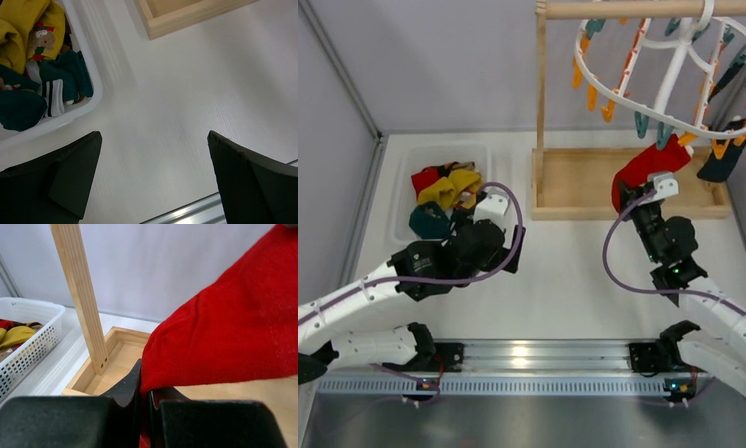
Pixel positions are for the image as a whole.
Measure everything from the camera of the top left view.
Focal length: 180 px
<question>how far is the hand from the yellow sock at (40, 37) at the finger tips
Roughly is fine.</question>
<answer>31 cm.</answer>
